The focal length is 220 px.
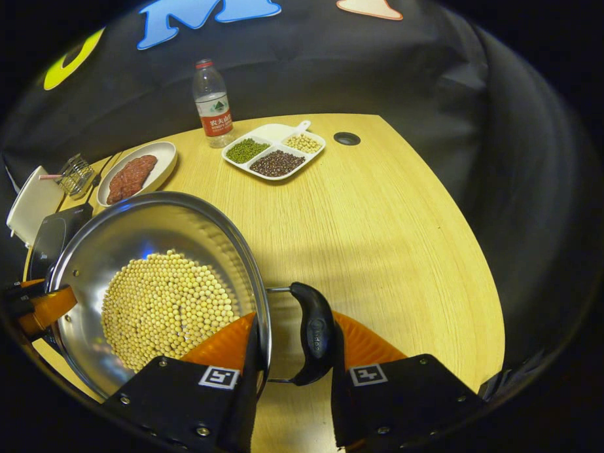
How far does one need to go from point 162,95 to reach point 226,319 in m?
0.57

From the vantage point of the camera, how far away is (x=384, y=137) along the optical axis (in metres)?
0.41

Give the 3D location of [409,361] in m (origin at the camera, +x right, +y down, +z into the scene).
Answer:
(0.047, 0.064, 0.062)

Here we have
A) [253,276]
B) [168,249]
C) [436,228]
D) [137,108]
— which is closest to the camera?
[253,276]

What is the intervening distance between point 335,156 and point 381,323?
1.009 ft

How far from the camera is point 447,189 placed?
595mm

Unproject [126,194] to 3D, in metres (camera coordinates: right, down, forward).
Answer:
(-0.331, -0.072, 0.292)

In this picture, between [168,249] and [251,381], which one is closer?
[251,381]

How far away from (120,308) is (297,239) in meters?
0.24

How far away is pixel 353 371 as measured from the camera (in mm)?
62

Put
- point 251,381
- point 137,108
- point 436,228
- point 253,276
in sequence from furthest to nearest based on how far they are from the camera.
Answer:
point 137,108, point 436,228, point 253,276, point 251,381

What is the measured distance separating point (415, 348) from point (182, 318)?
246mm

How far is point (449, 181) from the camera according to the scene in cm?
57.3

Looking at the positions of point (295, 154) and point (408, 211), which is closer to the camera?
point (408, 211)

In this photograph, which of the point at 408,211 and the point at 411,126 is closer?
the point at 408,211

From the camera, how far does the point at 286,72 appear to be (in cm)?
36.1

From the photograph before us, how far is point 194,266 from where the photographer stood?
19.9 centimetres

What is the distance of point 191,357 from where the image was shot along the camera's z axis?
6.9 centimetres

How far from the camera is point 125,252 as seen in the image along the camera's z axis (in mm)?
189

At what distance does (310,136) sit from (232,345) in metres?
0.39

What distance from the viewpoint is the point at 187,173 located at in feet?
1.14

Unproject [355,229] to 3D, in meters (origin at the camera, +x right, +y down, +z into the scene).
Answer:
(0.068, 0.004, 0.264)

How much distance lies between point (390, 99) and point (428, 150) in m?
0.21
